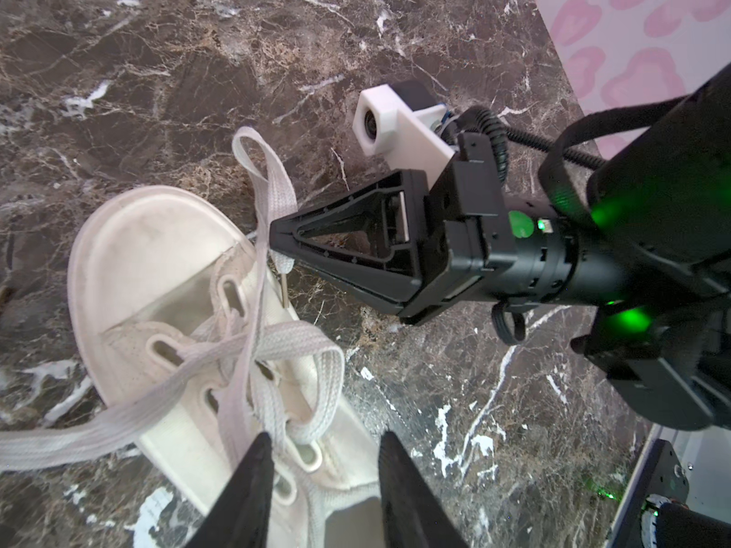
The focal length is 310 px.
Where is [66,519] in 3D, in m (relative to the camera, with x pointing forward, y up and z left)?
(0.131, -0.112, 0.145)

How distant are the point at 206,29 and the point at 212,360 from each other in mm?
215

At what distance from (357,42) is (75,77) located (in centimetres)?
21.5

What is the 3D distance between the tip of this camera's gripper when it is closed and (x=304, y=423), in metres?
0.037

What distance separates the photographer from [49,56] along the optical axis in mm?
150

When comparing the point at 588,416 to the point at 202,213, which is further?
the point at 588,416

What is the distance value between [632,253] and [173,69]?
10.61 inches

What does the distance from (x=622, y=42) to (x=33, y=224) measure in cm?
66.9

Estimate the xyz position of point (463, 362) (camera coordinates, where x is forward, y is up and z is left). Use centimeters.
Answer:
(28.5, -7.3, -8.4)

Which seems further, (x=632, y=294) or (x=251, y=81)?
(x=251, y=81)

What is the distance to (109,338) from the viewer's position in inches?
4.57

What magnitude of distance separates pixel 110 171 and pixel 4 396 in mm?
119

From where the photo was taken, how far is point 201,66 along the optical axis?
19.6 centimetres

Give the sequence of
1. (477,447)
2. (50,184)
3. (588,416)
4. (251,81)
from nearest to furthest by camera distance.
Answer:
1. (50,184)
2. (251,81)
3. (477,447)
4. (588,416)

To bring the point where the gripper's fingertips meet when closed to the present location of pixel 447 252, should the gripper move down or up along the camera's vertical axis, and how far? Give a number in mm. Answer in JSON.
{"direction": "up", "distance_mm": 59}

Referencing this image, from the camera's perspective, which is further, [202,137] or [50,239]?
[202,137]

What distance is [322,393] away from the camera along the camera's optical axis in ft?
0.429

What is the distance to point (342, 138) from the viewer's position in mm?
250

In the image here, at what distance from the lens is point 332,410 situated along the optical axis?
0.132m

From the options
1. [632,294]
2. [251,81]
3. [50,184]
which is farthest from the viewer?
[251,81]

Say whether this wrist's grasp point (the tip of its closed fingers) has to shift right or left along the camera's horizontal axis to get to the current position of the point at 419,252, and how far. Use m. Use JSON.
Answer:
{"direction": "right", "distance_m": 0.039}

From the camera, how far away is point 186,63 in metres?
0.191

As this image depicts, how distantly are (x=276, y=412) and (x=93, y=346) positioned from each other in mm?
82

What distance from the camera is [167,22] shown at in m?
0.188

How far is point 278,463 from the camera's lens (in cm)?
11.3

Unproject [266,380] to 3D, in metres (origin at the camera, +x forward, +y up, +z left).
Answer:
(0.130, -0.043, 0.044)

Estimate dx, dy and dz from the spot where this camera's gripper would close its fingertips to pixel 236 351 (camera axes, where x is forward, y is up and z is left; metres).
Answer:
(0.031, 0.020, 0.041)
